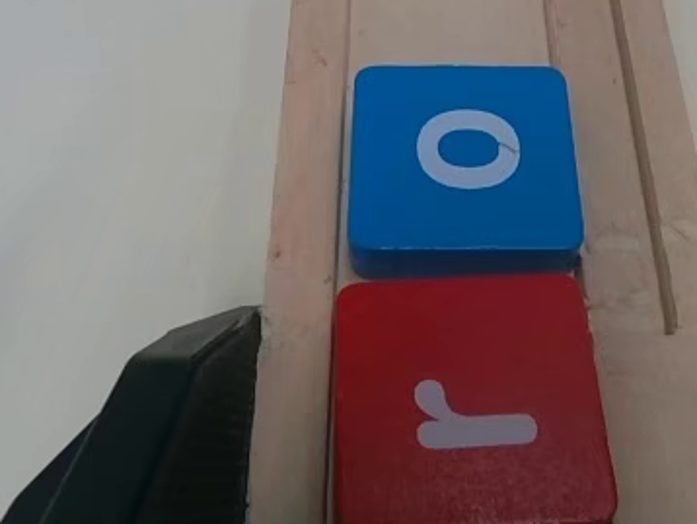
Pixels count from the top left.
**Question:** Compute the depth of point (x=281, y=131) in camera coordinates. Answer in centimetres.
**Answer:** 11.8 centimetres

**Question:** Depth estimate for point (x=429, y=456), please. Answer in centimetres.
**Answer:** 8.4 centimetres

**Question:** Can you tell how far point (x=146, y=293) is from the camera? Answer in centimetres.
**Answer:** 11.8 centimetres

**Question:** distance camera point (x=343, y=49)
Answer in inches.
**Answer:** 4.9 inches

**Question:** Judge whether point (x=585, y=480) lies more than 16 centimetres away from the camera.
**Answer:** No

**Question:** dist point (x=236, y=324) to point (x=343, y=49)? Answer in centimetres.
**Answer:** 5.3 centimetres

